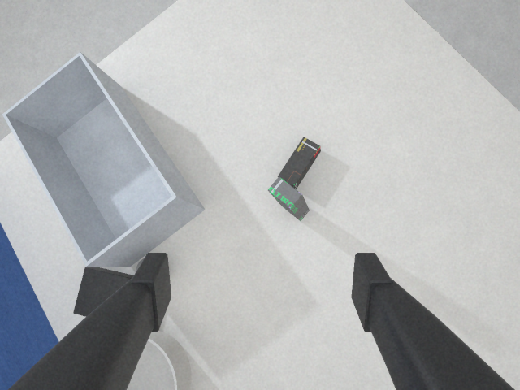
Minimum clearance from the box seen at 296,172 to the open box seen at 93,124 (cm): 11.4 centimeters
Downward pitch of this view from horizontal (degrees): 75 degrees
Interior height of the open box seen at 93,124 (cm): 9.6 centimeters
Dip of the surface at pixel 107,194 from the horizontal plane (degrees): 0 degrees
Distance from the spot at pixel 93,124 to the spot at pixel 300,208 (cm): 36.6 centimeters
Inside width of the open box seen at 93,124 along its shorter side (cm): 12.7 centimeters
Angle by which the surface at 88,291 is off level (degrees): 0 degrees
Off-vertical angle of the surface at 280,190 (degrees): 90 degrees
